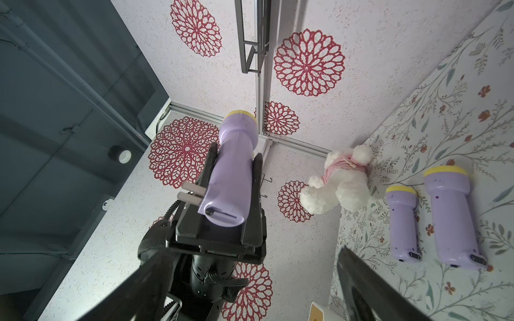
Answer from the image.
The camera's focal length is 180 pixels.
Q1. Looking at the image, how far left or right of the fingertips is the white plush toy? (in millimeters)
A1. right by 218mm

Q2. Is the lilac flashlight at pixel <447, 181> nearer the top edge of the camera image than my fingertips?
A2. yes

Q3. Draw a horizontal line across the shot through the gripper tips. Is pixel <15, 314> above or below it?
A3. below

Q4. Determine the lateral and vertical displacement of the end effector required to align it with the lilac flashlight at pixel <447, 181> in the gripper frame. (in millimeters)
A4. right by 268mm; down by 52mm

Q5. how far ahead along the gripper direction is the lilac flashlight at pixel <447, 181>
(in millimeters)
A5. 151mm

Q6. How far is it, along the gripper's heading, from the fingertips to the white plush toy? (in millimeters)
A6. 317mm

